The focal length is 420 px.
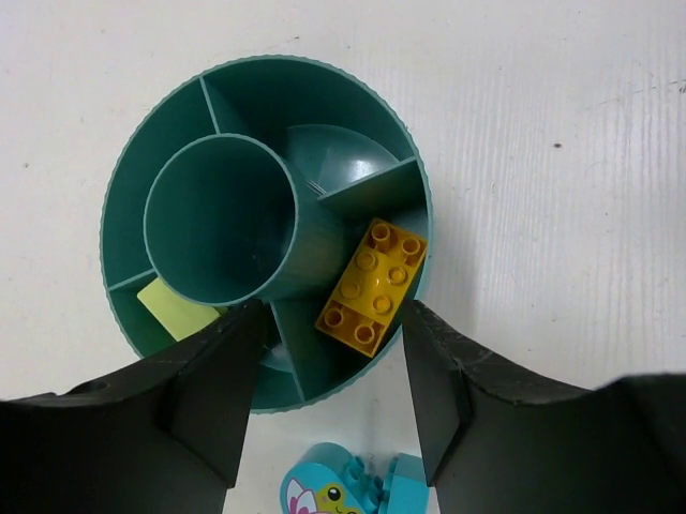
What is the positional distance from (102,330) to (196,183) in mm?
187

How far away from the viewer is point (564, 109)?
23.4 cm

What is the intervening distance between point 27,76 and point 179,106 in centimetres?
23.8

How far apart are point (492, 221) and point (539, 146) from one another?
50 millimetres

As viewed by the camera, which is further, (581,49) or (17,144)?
(17,144)

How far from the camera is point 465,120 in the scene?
247mm

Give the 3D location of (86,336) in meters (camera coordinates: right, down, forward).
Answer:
(-0.187, 0.053, 0.300)

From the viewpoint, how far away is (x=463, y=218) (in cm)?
24.3

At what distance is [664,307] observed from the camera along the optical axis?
21.6 centimetres

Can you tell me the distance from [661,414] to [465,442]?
0.147ft

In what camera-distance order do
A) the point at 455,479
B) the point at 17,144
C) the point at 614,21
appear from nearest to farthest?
the point at 455,479
the point at 614,21
the point at 17,144

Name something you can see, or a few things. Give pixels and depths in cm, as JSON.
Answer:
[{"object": "teal bowl", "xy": [248, 100], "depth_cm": 20.0}, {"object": "yellow lego", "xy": [373, 287], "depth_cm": 20.2}, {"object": "light green lego", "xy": [175, 311], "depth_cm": 16.9}]

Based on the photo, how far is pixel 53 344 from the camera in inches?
12.05

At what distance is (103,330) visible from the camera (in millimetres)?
296

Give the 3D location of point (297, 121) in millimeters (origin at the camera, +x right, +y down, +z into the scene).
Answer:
(-26, -76, 223)

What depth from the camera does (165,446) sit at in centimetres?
7.3

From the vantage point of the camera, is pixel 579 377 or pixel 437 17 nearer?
pixel 579 377

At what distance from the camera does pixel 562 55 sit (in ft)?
0.776
